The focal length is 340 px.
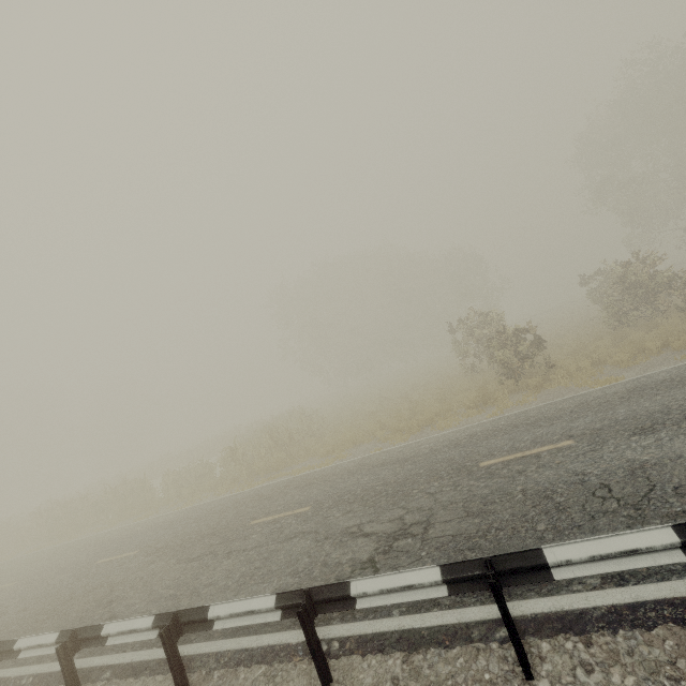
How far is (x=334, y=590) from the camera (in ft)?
12.6

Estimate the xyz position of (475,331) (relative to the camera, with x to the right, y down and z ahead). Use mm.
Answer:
(6778, -576, 17562)

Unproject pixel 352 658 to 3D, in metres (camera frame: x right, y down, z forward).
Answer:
(0.10, 3.54, 3.85)

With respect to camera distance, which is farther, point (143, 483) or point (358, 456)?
point (143, 483)

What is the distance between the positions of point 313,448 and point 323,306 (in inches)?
1244

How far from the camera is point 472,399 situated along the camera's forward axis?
42.4 ft

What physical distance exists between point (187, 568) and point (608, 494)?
8091 mm

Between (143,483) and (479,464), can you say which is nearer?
(479,464)

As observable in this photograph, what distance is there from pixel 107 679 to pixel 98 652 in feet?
2.80

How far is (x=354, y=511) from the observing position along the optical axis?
7113 millimetres

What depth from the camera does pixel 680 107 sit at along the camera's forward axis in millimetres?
24766

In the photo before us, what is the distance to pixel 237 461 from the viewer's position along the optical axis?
15.8 metres

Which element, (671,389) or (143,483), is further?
(143,483)

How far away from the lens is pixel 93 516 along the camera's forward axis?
64.3 ft

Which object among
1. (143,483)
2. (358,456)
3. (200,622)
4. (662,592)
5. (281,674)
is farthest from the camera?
(143,483)

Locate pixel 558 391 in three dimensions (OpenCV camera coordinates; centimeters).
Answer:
(695, 157, 1104)

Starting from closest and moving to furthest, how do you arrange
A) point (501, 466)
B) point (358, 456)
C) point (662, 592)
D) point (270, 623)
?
1. point (662, 592)
2. point (270, 623)
3. point (501, 466)
4. point (358, 456)

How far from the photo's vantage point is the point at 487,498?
568cm

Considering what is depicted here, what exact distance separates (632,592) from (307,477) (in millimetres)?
9246

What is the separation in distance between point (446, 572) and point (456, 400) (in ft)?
40.7

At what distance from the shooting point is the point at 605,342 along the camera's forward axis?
45.4ft

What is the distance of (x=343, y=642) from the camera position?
13.2ft
